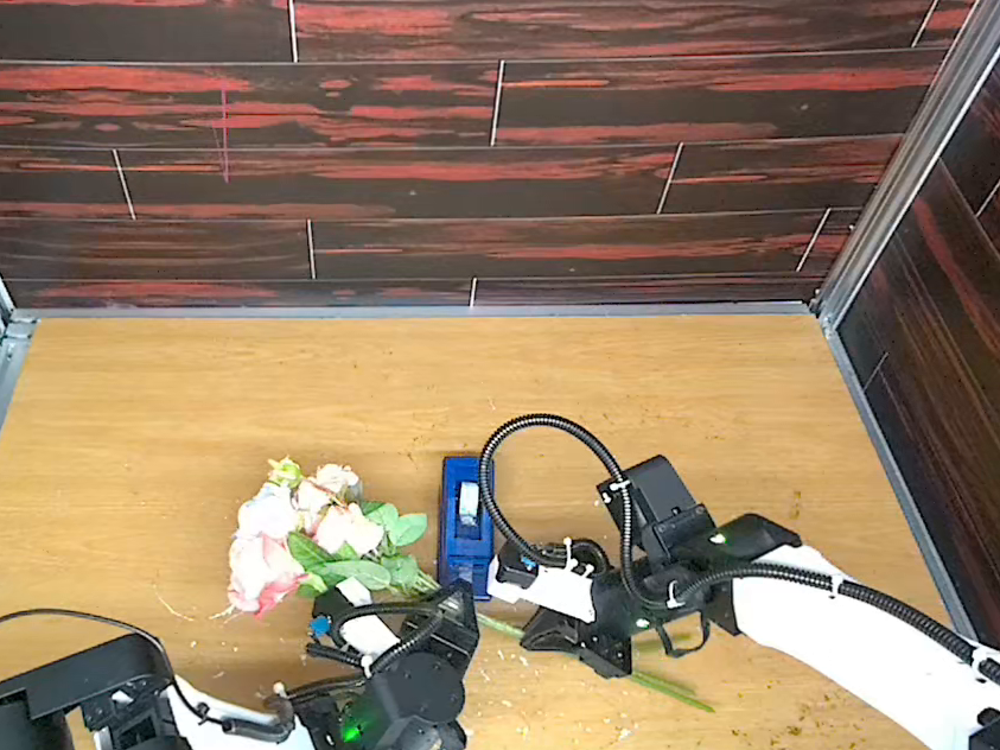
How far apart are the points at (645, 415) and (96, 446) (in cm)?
69.3
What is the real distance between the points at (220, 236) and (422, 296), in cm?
29.3
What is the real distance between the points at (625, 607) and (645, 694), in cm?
21.8
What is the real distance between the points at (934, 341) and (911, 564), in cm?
26.5
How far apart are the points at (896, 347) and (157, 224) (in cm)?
96.1
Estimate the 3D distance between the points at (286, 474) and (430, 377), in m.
0.37
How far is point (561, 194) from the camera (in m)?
1.08
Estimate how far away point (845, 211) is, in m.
1.12
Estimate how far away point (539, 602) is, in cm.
74.0
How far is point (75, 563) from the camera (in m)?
0.99
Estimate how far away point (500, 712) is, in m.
0.88
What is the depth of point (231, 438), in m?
1.09
